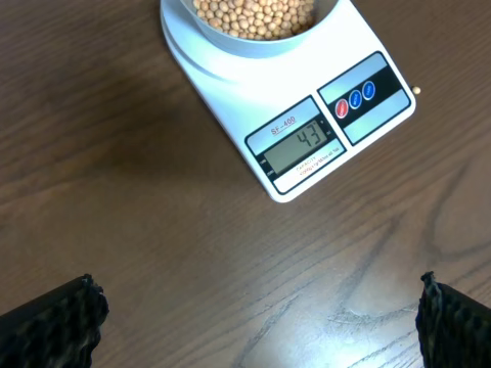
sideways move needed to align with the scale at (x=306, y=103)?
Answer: Right: 3.4 cm.
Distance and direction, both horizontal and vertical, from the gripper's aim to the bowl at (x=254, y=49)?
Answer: Left: 0.7 cm, up: 5.6 cm.
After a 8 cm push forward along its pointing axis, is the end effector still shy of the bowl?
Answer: Yes.
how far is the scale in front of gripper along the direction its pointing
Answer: 20.0 cm.
